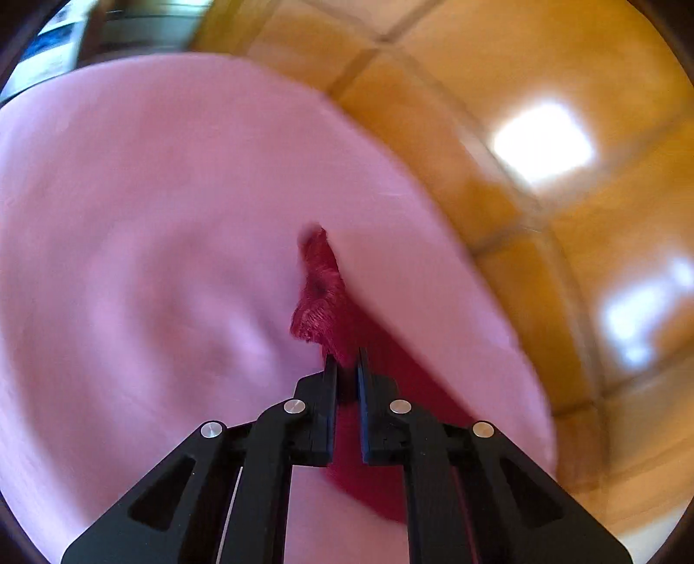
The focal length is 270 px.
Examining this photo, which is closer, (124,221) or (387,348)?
(124,221)

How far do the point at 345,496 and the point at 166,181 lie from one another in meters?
0.228

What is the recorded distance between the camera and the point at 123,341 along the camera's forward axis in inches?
3.64

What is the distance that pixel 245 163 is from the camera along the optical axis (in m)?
0.194

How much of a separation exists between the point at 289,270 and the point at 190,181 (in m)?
0.098

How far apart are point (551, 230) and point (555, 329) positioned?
168mm

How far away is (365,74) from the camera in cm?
36.3

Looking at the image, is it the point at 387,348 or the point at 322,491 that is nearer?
the point at 322,491

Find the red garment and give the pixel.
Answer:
(321, 282)

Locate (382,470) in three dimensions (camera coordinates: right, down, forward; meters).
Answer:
(0.022, 0.115, 0.135)

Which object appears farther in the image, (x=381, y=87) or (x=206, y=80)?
(x=381, y=87)

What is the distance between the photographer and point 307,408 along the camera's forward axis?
0.232 ft

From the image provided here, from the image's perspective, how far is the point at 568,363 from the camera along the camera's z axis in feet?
1.110

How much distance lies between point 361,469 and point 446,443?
9.7 cm

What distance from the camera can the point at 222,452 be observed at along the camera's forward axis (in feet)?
0.172

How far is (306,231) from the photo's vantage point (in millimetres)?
203

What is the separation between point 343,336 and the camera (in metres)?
0.109

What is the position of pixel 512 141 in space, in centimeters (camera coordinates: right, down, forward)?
(24.9, -21.5, 29.9)

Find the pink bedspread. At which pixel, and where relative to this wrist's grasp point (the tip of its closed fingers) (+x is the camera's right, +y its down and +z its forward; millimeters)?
[152,217], offset (-117, -75, -4)
